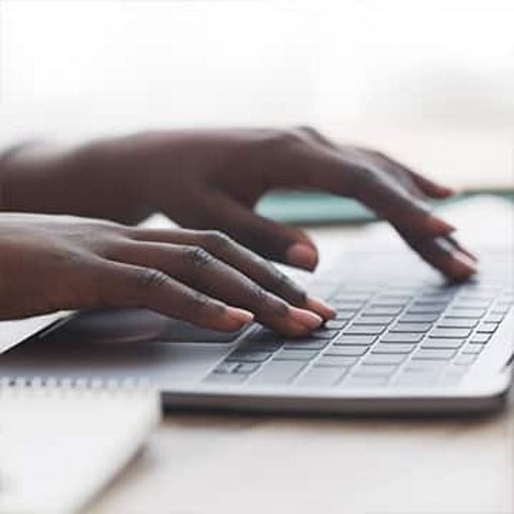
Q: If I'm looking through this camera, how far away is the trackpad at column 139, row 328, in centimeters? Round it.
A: Approximately 84 centimeters
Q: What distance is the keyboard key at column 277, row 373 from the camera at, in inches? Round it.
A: Approximately 30 inches
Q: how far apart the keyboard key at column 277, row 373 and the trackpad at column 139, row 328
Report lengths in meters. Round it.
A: Approximately 0.09 meters
